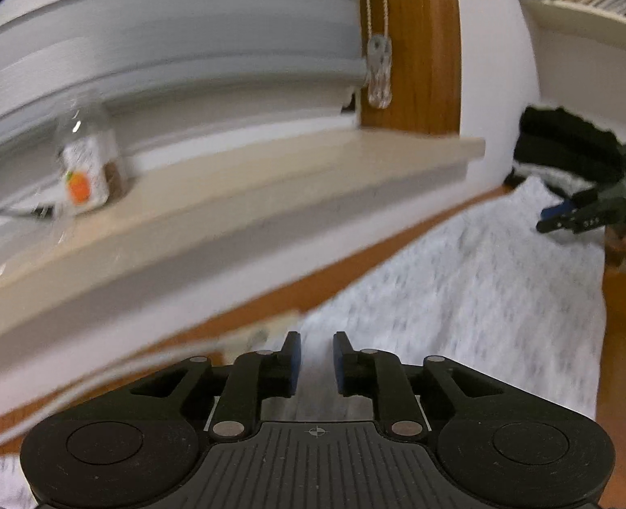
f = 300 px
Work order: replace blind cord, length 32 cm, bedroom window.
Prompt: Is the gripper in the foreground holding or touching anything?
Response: No, its fingers are open with nothing between them.

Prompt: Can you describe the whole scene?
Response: A black gripper at the bottom of the view points towards a light speckled cloth spread over a brown wooden surface. Behind it is a pale ledge with a clear container on it, under a grey blind. At the right, folded black fabric lies near another dark gripper-like device.

Prompt: depth check: the point at (152, 52) vs the point at (333, 14), which is farther
Use a full sentence.
Response: Ranking the point at (152, 52) and the point at (333, 14) by depth, the farther comes out as the point at (333, 14).

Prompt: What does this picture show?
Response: A black two-fingered gripper faces a wooden surface with a pale patterned cloth on it, beside a window ledge.

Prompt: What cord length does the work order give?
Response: 32 cm

